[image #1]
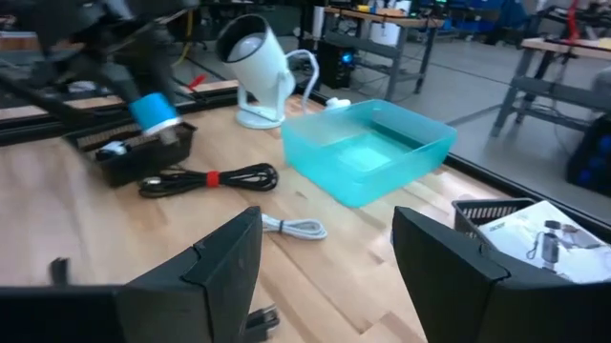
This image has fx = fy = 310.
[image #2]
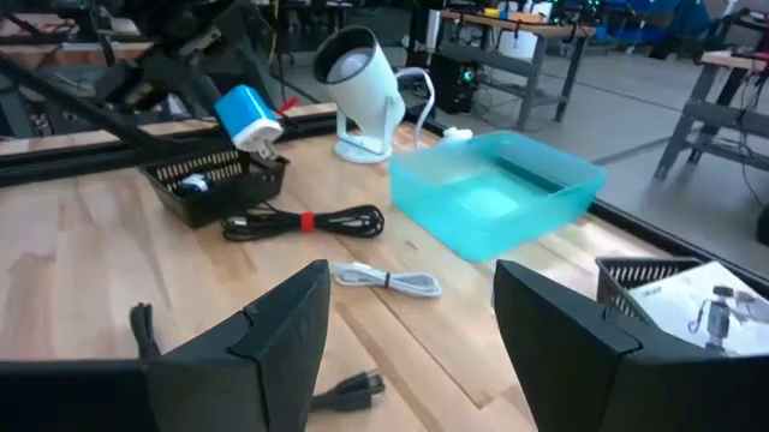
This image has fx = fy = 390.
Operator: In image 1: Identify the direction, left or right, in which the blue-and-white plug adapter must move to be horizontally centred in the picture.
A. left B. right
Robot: B. right
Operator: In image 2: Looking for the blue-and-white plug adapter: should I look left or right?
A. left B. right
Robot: A. left
